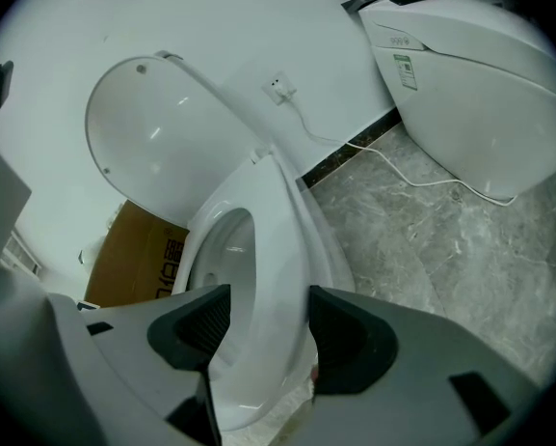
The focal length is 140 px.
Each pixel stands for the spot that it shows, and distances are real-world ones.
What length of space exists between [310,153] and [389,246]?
0.49 m

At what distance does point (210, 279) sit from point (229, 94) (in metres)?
0.58

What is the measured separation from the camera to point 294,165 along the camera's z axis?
639 millimetres

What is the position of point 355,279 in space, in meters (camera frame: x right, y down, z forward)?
(0.276, 0.202, 0.475)

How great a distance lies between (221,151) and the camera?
0.28 meters

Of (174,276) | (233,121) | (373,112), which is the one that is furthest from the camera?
(373,112)

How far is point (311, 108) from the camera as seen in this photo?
0.46m

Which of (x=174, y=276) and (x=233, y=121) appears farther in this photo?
(x=174, y=276)

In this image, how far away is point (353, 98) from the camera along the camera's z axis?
0.44m

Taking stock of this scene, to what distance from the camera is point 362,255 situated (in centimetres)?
48.9

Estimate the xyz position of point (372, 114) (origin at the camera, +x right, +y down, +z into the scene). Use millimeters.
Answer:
(432, -478, 495)

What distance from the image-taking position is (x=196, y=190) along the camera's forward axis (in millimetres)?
339

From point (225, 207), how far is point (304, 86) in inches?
19.48

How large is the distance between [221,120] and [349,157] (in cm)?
64.9

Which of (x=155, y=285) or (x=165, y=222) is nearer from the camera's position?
(x=155, y=285)

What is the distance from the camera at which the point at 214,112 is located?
0.22 meters

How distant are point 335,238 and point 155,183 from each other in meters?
0.64

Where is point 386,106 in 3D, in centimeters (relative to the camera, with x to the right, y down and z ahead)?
(50.9, -52.1, 46.6)

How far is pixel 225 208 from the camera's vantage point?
0.980 ft

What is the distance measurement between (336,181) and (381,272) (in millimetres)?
448

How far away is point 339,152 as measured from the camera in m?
0.62

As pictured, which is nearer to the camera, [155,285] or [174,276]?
[155,285]

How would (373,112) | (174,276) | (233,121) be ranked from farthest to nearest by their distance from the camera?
1. (373,112)
2. (174,276)
3. (233,121)
